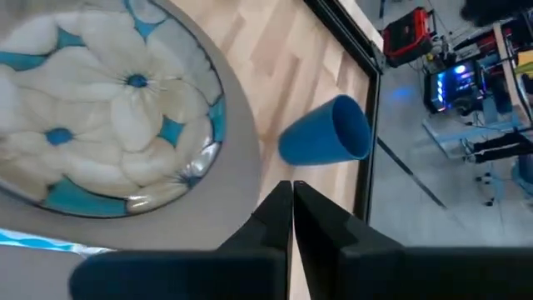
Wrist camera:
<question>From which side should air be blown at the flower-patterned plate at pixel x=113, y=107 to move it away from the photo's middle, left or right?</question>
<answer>Right</answer>
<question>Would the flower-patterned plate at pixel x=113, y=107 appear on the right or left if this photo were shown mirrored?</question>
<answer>Right</answer>
